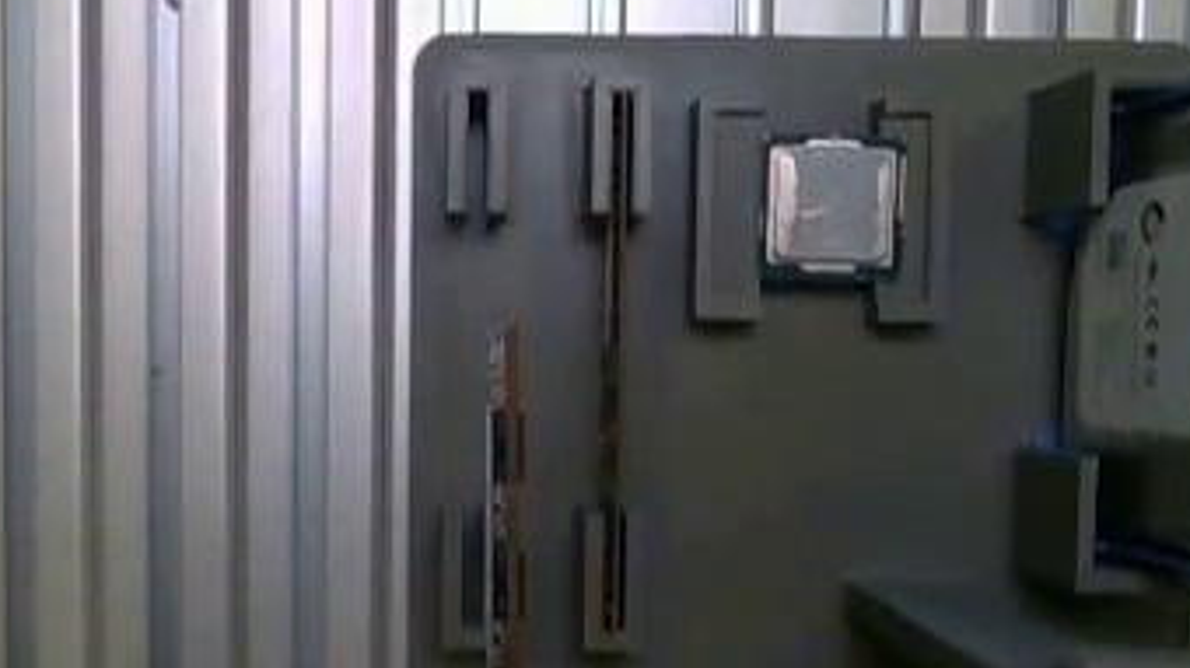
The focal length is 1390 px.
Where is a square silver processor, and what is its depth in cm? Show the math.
Pixel: (834, 190)
Edge pixels: (828, 275), (835, 139)
Apparent span = sqrt((835 - 828)^2 + (275 - 139)^2) = 136 px
Real span: about 3.4 cm
Depth = focal length * real span / apparent span = 1390 * 3.4 / 136 = 34.8 cm
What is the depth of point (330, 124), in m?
0.368
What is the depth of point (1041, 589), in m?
0.361
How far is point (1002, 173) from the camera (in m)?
0.359
